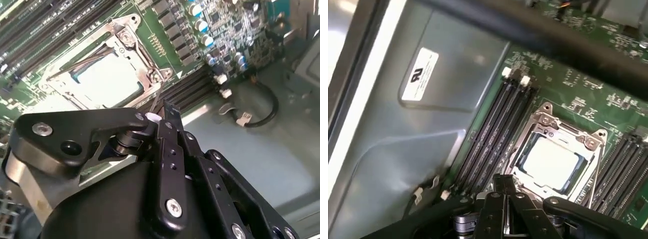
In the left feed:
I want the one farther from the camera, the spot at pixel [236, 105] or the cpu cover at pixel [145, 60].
the spot at pixel [236, 105]
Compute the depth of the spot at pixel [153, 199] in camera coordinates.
Maybe 6.5 centimetres.
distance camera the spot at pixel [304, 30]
Around 16.3 centimetres.
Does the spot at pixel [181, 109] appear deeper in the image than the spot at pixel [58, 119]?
Yes
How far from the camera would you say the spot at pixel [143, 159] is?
10.7 centimetres from the camera.
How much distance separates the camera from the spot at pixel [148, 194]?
I'd say 7.1 centimetres.
